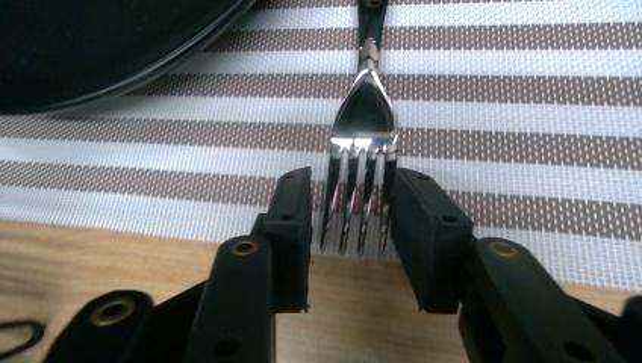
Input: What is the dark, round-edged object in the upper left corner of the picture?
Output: A black plate or similar dish
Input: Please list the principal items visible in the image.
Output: Fork, dark dish, striped placemat, wooden surface, black gripper fingers
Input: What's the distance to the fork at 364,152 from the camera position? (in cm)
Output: 9.8cm
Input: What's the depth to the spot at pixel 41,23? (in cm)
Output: 15.6cm
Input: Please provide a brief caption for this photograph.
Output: Robot gripper reaching for a fork
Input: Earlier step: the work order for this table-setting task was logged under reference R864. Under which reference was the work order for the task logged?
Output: R864
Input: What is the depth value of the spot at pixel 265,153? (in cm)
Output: 12.9cm
